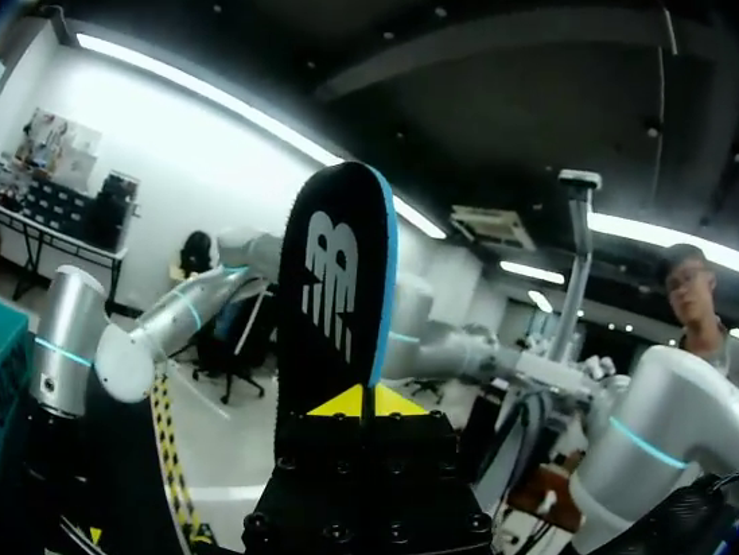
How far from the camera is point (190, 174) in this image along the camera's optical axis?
2397 mm

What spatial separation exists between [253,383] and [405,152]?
10.964 ft

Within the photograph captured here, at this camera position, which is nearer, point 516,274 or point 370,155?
point 370,155

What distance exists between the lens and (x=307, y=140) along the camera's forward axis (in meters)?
2.741

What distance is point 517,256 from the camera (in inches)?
181.98

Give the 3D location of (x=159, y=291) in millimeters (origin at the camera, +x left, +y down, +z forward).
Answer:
(2223, 149, 2413)

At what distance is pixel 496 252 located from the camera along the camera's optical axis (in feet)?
16.061

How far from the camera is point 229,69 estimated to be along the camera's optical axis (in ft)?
6.674

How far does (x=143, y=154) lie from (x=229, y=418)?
102.27 inches

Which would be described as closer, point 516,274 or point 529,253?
point 529,253

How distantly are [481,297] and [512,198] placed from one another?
2273 millimetres

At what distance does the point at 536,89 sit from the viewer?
1718mm

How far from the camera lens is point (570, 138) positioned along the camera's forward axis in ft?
6.588

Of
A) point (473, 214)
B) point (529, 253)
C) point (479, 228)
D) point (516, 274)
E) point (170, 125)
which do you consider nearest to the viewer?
point (170, 125)

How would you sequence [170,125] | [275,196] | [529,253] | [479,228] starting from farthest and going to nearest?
1. [529,253]
2. [479,228]
3. [275,196]
4. [170,125]

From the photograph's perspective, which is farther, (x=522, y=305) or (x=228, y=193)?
(x=522, y=305)

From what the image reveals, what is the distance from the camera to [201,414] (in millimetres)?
1582

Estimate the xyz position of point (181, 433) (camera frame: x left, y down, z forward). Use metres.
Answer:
(1.178, 0.969, 1.288)

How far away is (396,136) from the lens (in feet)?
11.252

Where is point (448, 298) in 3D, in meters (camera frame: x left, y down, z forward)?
(-1.392, 0.367, 4.848)

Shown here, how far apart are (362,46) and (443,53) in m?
0.862

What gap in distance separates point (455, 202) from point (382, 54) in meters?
2.914

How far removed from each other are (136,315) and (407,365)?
314.9 centimetres
